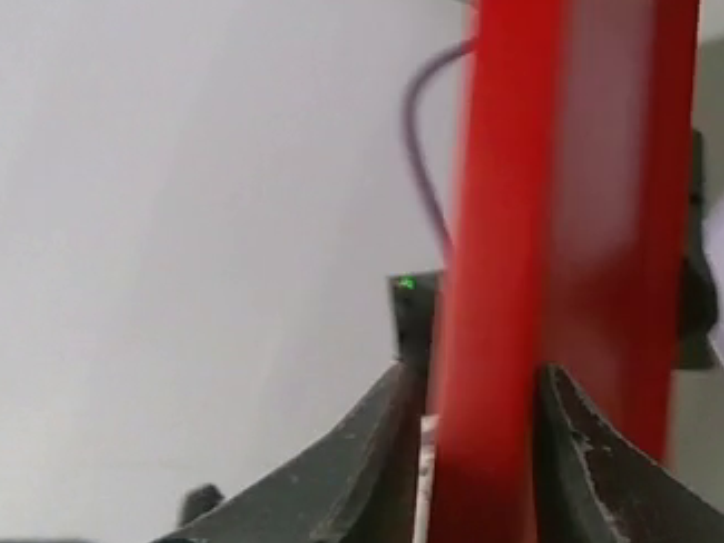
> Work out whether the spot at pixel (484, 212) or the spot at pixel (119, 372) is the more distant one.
The spot at pixel (119, 372) is further away.
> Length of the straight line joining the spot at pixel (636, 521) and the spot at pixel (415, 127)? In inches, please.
Roughly 34.8 in in a straight line.
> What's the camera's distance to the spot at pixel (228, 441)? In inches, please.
I'd estimate 37.2 in.
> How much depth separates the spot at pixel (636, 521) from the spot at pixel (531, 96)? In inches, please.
Roughly 1.9 in farther from the camera.
